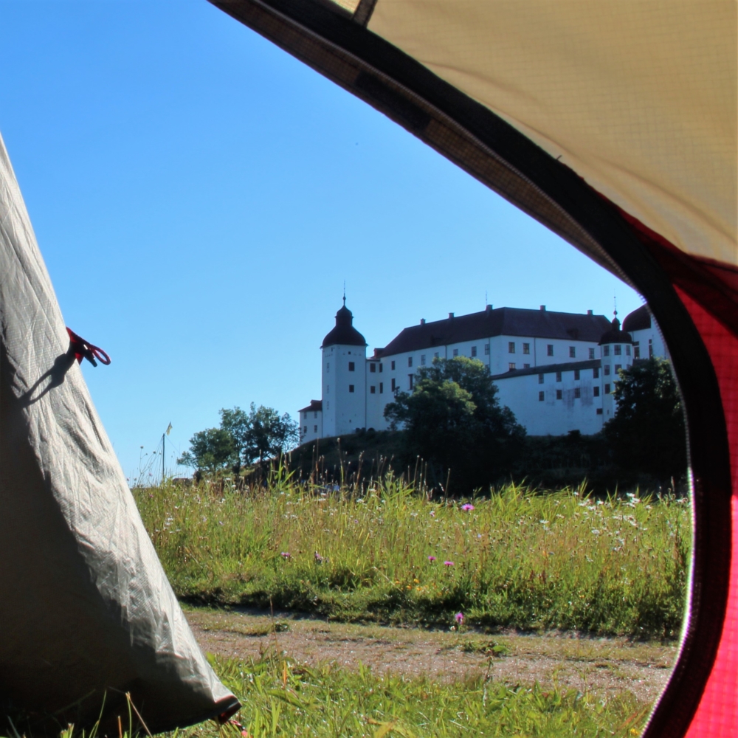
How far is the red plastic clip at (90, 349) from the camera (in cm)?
238.1
